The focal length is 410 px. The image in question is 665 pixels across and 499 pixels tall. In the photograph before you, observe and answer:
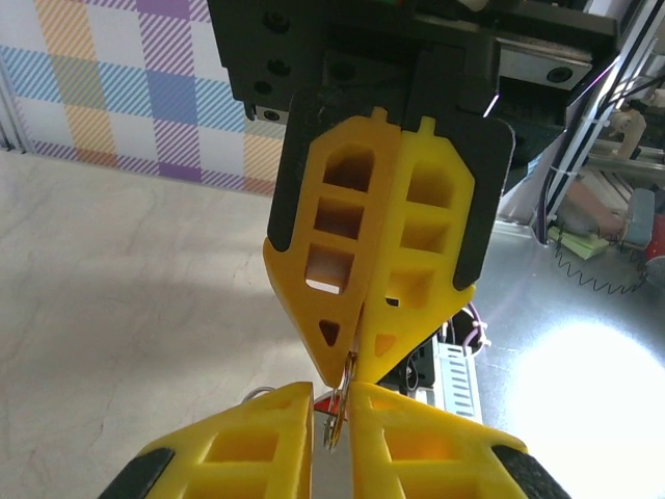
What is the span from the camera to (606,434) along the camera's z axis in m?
0.443

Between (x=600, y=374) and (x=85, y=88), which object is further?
(x=85, y=88)

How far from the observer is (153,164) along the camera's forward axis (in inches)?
32.37

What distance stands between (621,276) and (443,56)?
2.390ft

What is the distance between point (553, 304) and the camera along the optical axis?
59.8 centimetres

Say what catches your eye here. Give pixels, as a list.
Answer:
- ring [339,416]

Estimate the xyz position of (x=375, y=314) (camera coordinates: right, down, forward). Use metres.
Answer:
(0.011, 0.015, 0.095)

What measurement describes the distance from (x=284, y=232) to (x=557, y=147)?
28.52 inches

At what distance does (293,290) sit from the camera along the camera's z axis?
94 millimetres

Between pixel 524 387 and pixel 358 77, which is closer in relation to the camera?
pixel 358 77

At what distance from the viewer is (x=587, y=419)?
454mm

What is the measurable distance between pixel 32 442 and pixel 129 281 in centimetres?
21.6

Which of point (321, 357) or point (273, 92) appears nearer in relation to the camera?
point (321, 357)

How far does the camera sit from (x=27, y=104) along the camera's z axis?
77.5 cm

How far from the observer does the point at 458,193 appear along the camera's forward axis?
0.093 metres

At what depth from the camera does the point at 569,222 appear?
720mm

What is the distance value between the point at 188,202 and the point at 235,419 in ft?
2.176

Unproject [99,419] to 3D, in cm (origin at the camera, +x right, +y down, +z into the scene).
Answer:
(-21.9, 16.2, 38.8)
